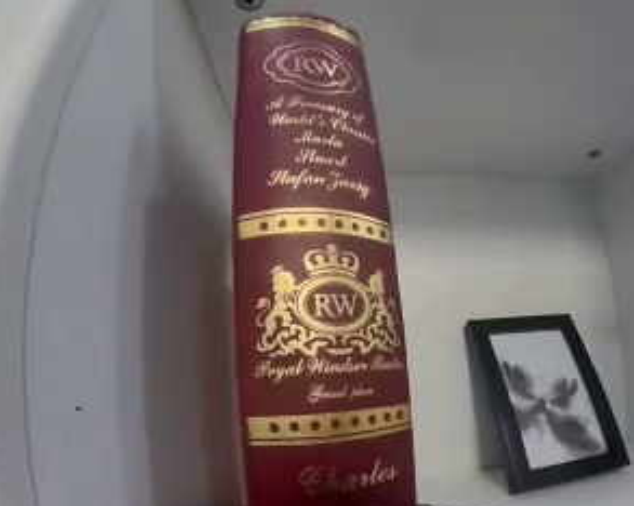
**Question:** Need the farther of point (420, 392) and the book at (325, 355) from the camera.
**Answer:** point (420, 392)

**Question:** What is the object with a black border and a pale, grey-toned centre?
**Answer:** A picture frame

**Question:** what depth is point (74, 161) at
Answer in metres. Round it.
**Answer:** 0.08

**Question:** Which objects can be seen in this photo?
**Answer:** A dark red book with gold decoration and a small black picture frame are in a white shelf compartment.

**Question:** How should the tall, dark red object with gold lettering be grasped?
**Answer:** Gently, by both sides of its spine

